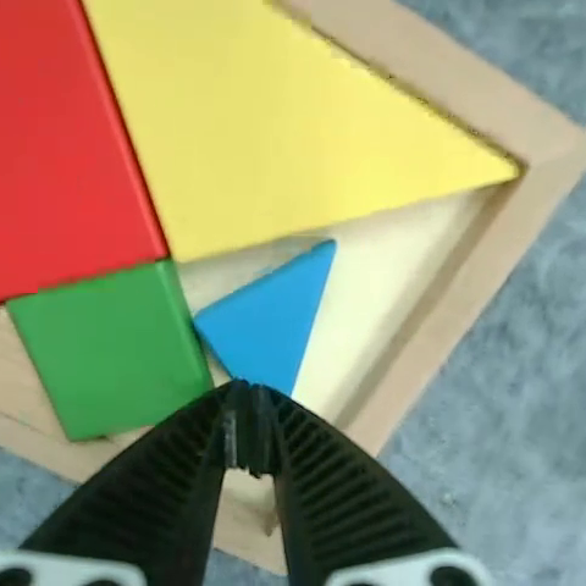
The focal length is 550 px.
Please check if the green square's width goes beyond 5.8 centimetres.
no

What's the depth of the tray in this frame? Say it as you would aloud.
eleven centimetres

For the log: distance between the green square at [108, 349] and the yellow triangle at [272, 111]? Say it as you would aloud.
six centimetres

